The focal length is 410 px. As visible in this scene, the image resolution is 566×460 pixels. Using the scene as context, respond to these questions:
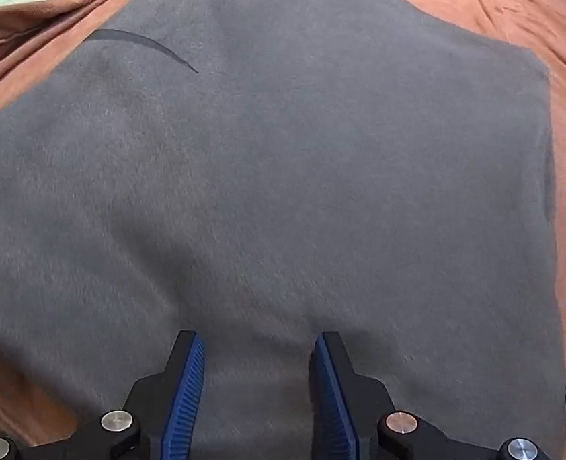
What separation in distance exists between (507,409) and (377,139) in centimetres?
11.9

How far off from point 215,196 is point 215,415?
0.07 meters

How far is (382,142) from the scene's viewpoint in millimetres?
170

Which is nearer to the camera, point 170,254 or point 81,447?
point 81,447

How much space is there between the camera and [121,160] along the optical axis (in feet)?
0.48

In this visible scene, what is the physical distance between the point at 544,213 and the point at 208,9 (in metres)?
0.21

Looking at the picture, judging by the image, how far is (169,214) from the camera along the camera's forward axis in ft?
0.45

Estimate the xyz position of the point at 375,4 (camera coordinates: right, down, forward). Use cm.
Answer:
(6.3, -14.8, 23.8)

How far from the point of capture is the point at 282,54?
0.20 meters

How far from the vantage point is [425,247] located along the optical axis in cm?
14.4

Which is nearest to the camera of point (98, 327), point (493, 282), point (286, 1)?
point (98, 327)

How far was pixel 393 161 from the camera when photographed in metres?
0.17

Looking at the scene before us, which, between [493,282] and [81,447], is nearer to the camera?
[81,447]

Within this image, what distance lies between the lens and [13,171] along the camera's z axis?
5.26 inches

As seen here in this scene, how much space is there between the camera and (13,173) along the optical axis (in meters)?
0.13

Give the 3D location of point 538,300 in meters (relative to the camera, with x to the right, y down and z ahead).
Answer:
(0.103, 0.028, 0.141)

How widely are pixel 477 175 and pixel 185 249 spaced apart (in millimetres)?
128

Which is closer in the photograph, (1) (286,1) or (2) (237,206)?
(2) (237,206)

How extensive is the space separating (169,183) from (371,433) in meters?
0.11

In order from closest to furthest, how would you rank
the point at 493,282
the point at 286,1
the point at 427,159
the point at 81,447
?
the point at 81,447
the point at 493,282
the point at 427,159
the point at 286,1

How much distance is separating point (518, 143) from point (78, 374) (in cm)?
21.5

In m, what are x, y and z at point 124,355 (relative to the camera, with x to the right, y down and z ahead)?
(-0.046, 0.037, 0.110)

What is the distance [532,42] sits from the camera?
41.0 cm
